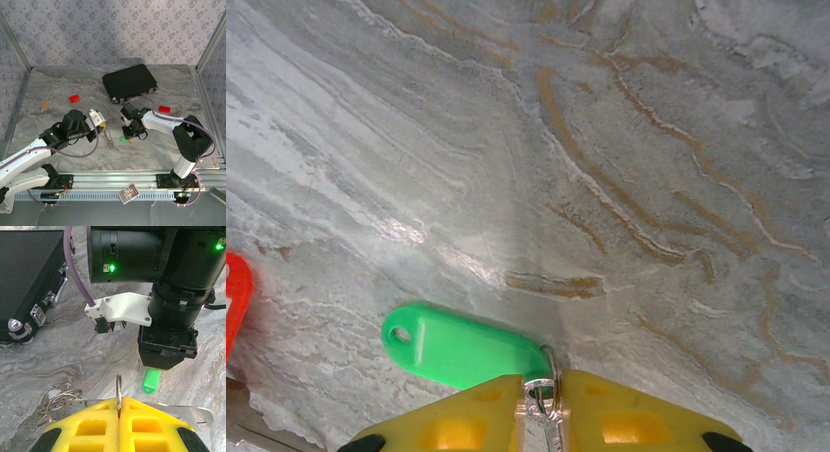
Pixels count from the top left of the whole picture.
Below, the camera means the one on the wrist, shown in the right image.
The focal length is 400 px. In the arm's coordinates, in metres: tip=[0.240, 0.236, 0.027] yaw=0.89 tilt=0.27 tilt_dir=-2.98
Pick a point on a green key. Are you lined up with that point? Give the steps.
Green key: at (456, 347)
Where the gripper would land: (552, 364)
Error right in the image ≈ -0.028 m
Error up in the image ≈ 0.002 m
Image right, in the arm's axes = (cos(yaw), sin(yaw)) = (cos(0.89), sin(0.89)) = (0.629, 0.777)
Image up, in the arm's axes = (-sin(yaw), cos(yaw)) = (-0.777, 0.629)
Move = error right * image right + error up * image up = -0.028 * (0.629, 0.777) + 0.002 * (-0.777, 0.629) = (-0.019, -0.020) m
Goal = tip + move = (0.240, 0.236) + (-0.019, -0.020) = (0.221, 0.216) m
Length of the move = sqrt((-0.019)^2 + (-0.020)^2) = 0.028 m
Lined up (within 0.02 m)? 0.028 >= 0.02, so no
